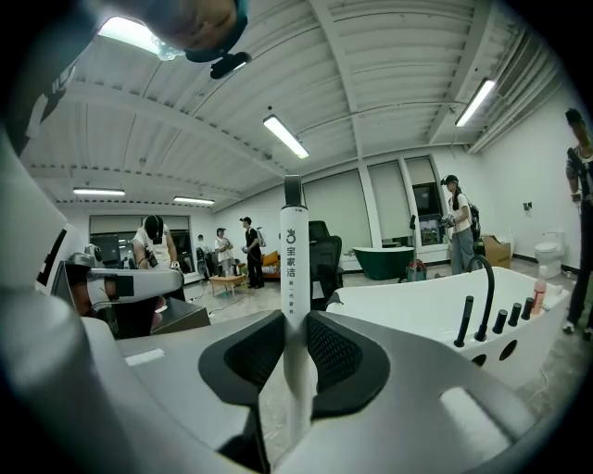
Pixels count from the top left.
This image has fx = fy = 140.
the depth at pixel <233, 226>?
4.75m.

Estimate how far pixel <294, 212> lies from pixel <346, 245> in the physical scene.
3.42m.

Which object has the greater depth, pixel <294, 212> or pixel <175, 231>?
Pixel <175, 231>.

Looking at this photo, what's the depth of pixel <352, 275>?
2.99m.

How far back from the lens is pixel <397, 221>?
2.76m.

